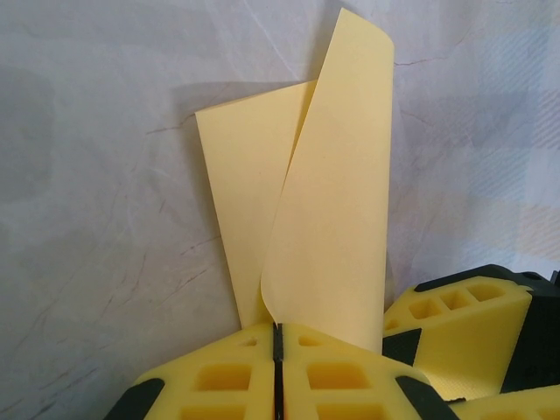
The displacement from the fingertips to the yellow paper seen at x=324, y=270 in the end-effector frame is 13 mm right, 14 mm up and 12 mm forward.
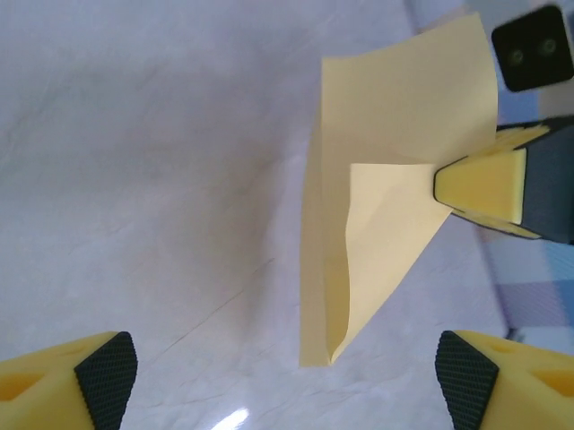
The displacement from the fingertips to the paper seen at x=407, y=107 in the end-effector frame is 62 mm right, 44 mm up and 112 mm forward.
